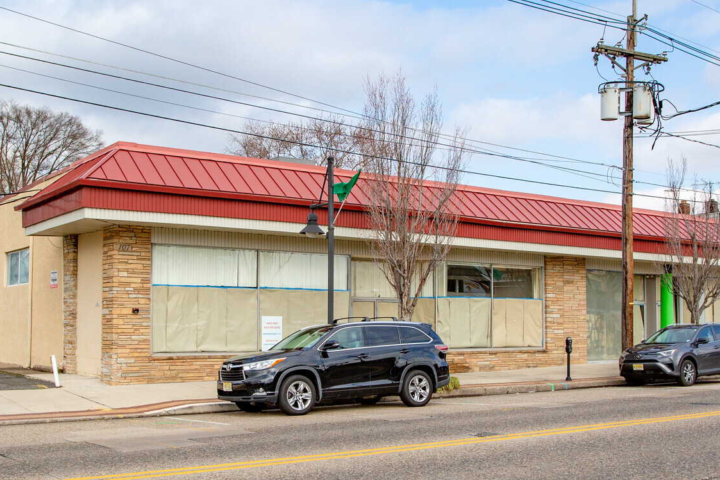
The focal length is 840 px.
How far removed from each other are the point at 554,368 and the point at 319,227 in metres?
10.7

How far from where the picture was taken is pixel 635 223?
1065 inches

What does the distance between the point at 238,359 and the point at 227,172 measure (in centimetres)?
649

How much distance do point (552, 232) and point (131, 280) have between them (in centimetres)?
1227

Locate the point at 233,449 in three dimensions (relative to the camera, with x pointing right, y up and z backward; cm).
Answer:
(-153, -256, -1025)

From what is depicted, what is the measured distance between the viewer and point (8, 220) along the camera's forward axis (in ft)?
84.2

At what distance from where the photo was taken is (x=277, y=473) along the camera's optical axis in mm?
8448

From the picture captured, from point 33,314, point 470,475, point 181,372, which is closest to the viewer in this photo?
point 470,475

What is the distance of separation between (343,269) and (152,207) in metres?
5.49

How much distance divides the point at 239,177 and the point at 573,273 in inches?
461

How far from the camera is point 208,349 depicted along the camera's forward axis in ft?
64.5

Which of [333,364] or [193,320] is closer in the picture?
[333,364]

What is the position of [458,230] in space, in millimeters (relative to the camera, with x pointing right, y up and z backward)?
(2639, 249, -22314)

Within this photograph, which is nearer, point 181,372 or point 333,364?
point 333,364

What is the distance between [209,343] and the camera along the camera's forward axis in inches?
776

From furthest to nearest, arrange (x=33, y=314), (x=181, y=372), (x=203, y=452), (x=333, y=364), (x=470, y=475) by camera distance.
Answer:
(x=33, y=314), (x=181, y=372), (x=333, y=364), (x=203, y=452), (x=470, y=475)

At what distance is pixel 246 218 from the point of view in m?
19.5

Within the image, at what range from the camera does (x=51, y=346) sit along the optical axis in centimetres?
2265

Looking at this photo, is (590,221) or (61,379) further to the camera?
(590,221)

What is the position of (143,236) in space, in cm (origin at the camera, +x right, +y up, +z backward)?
(-484, 7, -1915)

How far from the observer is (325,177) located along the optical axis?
70.6ft

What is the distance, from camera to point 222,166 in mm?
20265

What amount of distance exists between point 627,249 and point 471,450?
47.9ft
